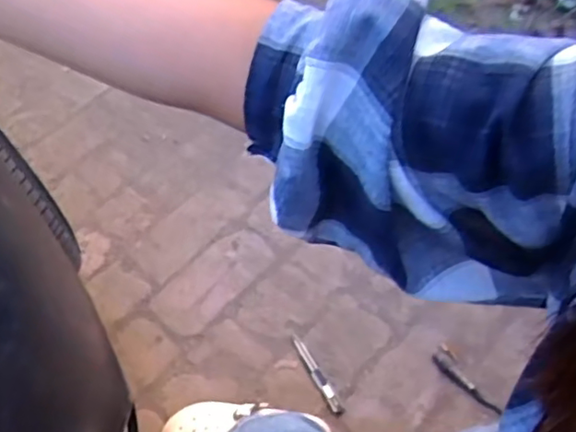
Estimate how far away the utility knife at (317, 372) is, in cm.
97.1
